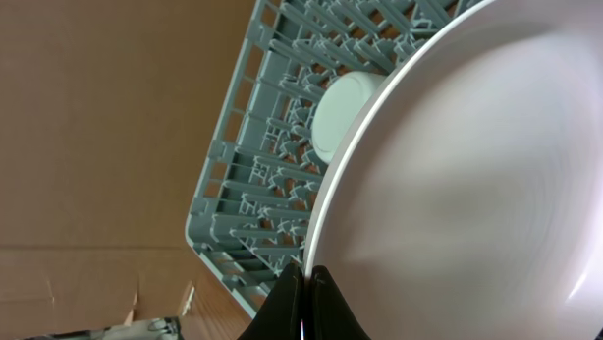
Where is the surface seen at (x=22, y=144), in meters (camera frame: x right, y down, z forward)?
(-0.365, -0.033, 0.418)

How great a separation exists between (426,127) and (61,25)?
19.48 inches

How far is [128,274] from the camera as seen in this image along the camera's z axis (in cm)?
55.3

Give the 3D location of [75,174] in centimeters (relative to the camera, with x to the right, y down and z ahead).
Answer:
(-32.9, 0.6, 46.4)

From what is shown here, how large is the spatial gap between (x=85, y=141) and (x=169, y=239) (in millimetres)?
221

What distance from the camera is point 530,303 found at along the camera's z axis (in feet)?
0.518

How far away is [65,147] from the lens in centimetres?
45.0

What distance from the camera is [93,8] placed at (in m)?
0.431

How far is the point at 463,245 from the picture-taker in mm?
145

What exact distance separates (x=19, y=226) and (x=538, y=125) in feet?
1.909

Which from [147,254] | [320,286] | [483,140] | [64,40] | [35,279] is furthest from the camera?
[147,254]

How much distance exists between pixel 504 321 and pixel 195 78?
1.744 feet

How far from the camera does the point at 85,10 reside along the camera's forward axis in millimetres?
426

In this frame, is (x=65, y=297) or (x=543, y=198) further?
(x=65, y=297)

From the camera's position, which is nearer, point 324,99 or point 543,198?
point 543,198

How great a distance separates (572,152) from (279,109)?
42.7 centimetres

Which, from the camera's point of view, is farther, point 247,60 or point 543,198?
point 247,60

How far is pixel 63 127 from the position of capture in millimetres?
442

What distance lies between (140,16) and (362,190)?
496 millimetres

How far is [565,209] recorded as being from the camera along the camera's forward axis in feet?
0.510

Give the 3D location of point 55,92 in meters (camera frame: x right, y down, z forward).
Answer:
(-0.329, -0.103, 0.427)

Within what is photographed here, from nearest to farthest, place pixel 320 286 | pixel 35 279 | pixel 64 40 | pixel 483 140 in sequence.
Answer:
pixel 320 286
pixel 483 140
pixel 64 40
pixel 35 279

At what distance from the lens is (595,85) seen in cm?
13.8
